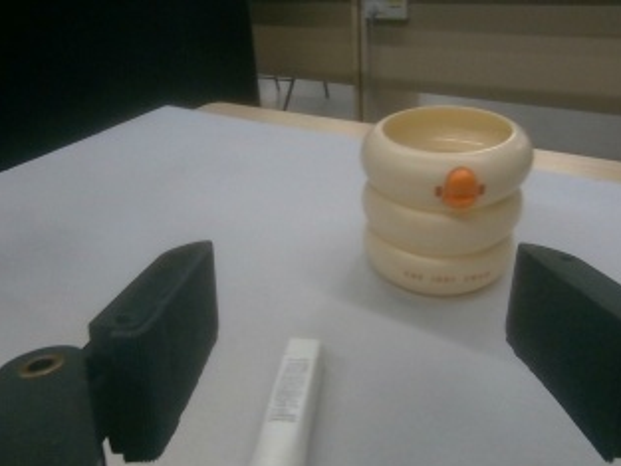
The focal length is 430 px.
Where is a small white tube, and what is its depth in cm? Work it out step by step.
Position in the image: (286, 427)
Edges: (268, 403), (312, 416)
Span in pixels = √((312 - 268)² + (416 - 403)²) = 46 px
True span ≈ 2.1 cm
Depth = focal length × true span / span in pixels = 430 × 2.1 / 46 = 19.6 cm
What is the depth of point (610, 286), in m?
0.077
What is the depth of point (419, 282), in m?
0.279
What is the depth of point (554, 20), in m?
1.390
